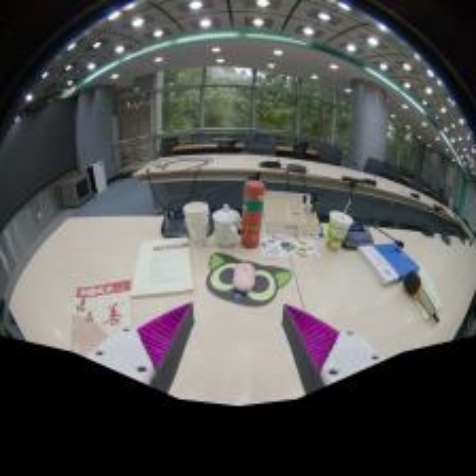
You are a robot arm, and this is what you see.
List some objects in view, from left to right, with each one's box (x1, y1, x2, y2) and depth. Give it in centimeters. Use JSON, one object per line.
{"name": "pale green booklet", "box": [132, 238, 193, 295], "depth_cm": 52.7}
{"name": "white paper cup", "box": [185, 219, 208, 246], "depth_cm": 59.1}
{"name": "cat face mouse pad", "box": [206, 253, 291, 306], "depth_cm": 51.5}
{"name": "white lidded mug", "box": [212, 204, 240, 246], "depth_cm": 57.1}
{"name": "pink computer mouse", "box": [234, 264, 255, 293], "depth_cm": 49.1}
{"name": "red thermos bottle", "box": [242, 181, 266, 249], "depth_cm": 52.7}
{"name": "sticker sheet", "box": [261, 234, 319, 259], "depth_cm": 65.2}
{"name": "beige box", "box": [264, 191, 319, 236], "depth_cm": 72.7}
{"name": "white paper cup", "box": [325, 210, 353, 251], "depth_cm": 55.4}
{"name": "blue book", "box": [359, 242, 419, 285], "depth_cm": 53.2}

